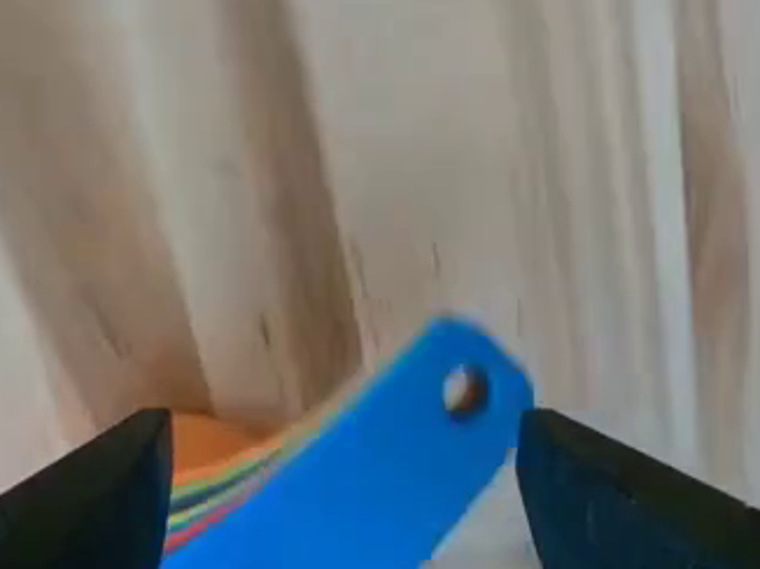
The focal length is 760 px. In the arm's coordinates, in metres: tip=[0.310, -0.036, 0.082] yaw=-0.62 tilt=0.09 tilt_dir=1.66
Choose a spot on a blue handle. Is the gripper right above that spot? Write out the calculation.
Blue handle: pixel (434, 413)
Where the gripper would land: (347, 286)
Offset right in the image ≈ 0.015 m
Offset up in the image ≈ -0.009 m
Image right, in the arm's axes = (cos(yaw), sin(yaw)) = (cos(-0.62), sin(-0.62)) = (0.814, -0.581)
Image up, in the arm's axes = (-sin(yaw), cos(yaw)) = (0.581, 0.814)
Move = offset right × image right + offset up × image up = 0.015 × (0.814, -0.581) + (-0.009) × (0.581, 0.814) = (0.007, -0.016) m
Target = tip + move = (0.310, -0.036) + (0.007, -0.016) = (0.317, -0.052) m
Distance to move = √(0.007² + (-0.016)²) = 0.017 m
Lined up (within 0.02 m)? 0.017 < 0.02, so yes
